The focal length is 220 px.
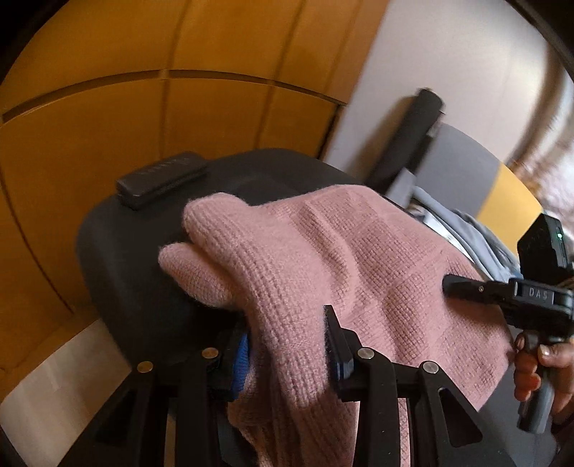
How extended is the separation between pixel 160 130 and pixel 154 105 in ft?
0.229

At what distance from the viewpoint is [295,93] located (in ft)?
2.196

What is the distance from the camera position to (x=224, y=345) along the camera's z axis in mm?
86

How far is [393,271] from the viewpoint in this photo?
0.545ft

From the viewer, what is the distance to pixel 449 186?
79.3 cm

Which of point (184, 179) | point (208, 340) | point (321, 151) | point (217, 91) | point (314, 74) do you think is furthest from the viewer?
point (321, 151)

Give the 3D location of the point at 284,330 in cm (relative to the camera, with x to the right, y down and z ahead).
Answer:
(0.0, 3.4, 9.2)

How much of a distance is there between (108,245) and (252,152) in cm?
37.7

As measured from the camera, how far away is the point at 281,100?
647mm

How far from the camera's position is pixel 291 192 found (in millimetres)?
377

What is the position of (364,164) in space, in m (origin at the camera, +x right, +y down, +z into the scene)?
(0.488, -0.535, 1.222)

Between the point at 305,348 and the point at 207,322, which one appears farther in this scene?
the point at 207,322

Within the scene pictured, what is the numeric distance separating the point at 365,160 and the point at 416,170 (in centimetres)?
39.4

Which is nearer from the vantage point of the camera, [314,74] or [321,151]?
[314,74]

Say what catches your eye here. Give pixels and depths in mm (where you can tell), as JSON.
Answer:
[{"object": "folded pink knitted sweater", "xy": [352, 259]}, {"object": "small black remote-like bar", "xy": [161, 180], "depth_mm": 270}]

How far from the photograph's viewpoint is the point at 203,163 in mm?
325

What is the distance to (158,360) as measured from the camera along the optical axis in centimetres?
13.8

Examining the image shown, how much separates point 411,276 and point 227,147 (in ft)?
2.084
